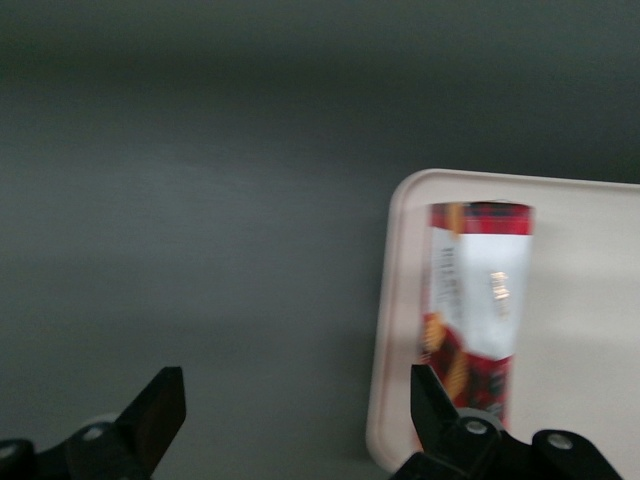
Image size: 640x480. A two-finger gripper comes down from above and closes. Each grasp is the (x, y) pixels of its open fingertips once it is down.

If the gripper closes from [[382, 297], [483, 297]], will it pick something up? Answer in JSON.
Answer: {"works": false, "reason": "finger_hits_object"}

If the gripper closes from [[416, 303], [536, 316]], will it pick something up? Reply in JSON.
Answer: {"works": true}

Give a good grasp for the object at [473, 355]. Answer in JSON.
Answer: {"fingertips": [[422, 290], [525, 320]]}

